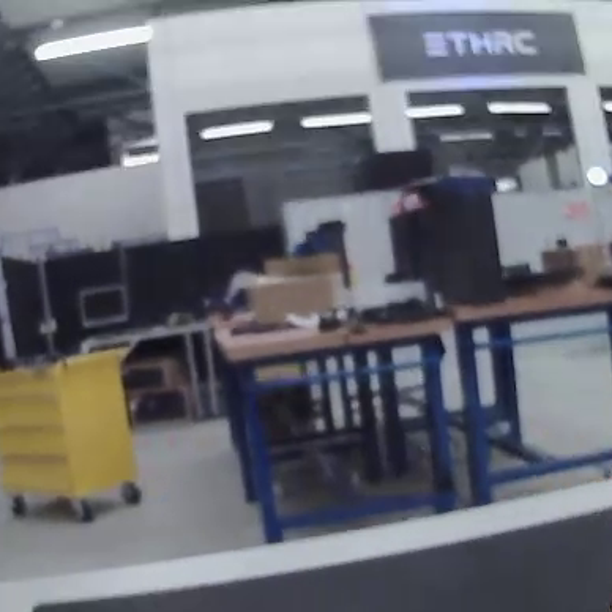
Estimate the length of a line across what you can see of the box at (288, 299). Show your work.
Actual size: about 42.1 cm
Opposite edges: (249, 303), (338, 294)
Apparent size = sqrt((338 - 249)^2 + (303 - 294)^2) = 89 px
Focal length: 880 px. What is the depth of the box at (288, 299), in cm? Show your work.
Distance from the camera = focal length * actual size / apparent size = 880 * 42.1 / 89 = 416.3 cm
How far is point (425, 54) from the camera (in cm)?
740.9
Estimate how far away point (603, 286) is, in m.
3.465
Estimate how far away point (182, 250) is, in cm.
777.1
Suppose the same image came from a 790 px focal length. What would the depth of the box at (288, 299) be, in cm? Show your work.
Distance from the camera = focal length * actual size / apparent size = 790 * 42.1 / 89 = 373.7 cm
